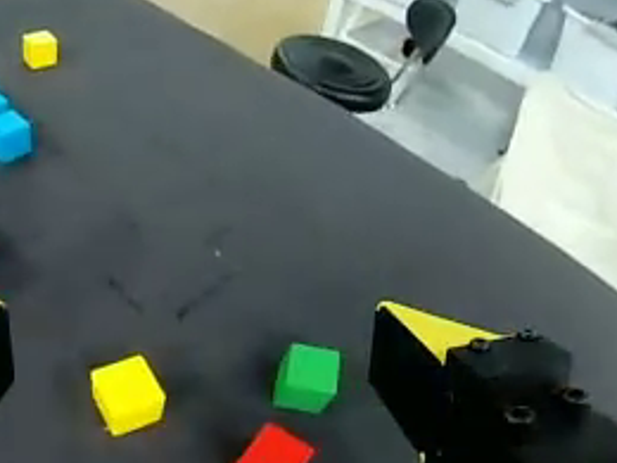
Input: the depth at the surface at 67,5?
Output: 23.2 inches
Input: the depth at the surface at 297,20?
Output: 107.3 inches
Input: the depth at the surface at 172,307?
Output: 12.5 inches
Input: the depth at the surface at 219,205?
Output: 15.7 inches
